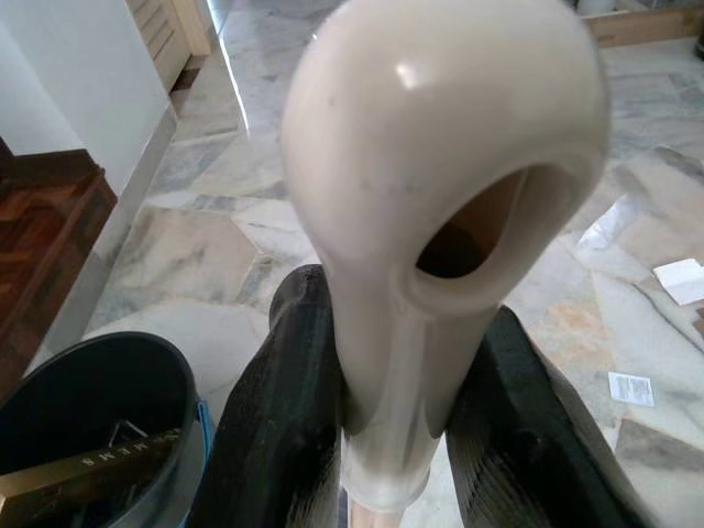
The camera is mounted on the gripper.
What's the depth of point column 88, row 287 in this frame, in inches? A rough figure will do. 42 in.
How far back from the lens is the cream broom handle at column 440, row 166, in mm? 58 mm.
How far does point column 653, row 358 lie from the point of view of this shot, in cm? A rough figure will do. 84 cm.
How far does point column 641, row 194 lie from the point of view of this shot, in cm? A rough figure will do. 114 cm.
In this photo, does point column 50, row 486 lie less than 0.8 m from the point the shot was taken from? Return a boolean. True
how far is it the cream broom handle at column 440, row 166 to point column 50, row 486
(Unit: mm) 695 mm.
